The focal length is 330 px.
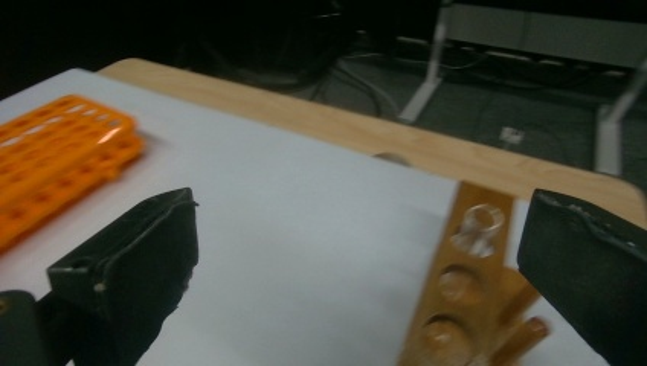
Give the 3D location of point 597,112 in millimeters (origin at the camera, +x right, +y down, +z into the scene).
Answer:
(1202, -312, 1434)

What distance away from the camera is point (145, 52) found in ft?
4.430

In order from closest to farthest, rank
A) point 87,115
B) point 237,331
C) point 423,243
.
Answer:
point 237,331 < point 423,243 < point 87,115

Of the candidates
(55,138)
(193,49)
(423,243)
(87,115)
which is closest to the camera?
(423,243)

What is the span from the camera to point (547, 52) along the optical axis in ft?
4.396

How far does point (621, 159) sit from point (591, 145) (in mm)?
107

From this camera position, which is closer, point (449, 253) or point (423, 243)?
point (449, 253)

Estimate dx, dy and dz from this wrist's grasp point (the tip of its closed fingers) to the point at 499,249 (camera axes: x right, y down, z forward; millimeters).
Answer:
(86, 27, 64)

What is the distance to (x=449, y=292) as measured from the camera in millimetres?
161

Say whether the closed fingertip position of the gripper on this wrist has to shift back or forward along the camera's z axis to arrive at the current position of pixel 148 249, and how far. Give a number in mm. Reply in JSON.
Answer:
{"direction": "back", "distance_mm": 47}

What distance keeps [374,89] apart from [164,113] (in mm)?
1393

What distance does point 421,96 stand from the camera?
1.553 m

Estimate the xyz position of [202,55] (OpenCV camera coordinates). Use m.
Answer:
(-0.561, -0.599, 1.541)

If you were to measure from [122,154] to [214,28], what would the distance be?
4.363ft

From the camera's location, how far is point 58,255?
0.287 metres

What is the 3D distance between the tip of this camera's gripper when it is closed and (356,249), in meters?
0.176

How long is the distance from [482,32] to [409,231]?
144.8 cm

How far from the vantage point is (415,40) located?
1978 mm

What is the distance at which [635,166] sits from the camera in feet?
3.988

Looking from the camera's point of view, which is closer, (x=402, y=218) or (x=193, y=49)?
(x=402, y=218)

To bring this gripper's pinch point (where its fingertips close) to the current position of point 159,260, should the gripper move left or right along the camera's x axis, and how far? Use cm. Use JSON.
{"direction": "left", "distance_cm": 4.3}

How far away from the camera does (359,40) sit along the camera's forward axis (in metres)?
2.045

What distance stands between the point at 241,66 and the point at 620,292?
1698mm

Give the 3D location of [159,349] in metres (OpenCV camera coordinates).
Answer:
(-0.113, 0.116, 0.229)

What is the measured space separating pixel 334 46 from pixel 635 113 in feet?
4.706

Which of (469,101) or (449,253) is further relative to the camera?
(469,101)

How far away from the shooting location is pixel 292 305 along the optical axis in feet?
0.814
